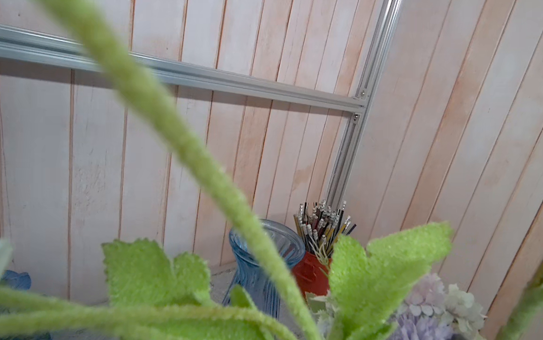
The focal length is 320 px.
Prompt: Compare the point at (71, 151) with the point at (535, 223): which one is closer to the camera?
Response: Looks like the point at (71, 151).

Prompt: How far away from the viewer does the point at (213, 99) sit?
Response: The point at (213, 99) sits about 59.2 centimeters away.

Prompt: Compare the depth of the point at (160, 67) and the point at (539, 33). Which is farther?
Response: It's the point at (539, 33).

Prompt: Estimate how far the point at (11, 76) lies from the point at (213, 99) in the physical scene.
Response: About 27.1 centimeters apart.

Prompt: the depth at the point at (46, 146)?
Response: About 46.4 centimeters.

